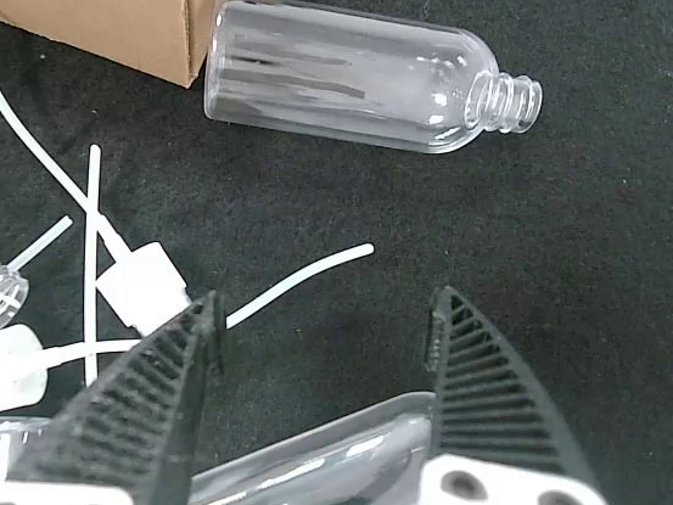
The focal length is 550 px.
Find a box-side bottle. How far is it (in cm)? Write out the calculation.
Location: (343, 71)
Edge pixels: (208, 52), (540, 107)
Size in the image = sqrt((540 - 208)^2 + (107 - 52)^2) = 337 px
Physical size ≈ 11.2 cm
Distance from the camera = focal length * physical size / size in the image = 550 * 11.2 / 337 = 18.3 cm
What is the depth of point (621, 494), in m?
0.186
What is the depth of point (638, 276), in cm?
20.7
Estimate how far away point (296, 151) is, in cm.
20.4
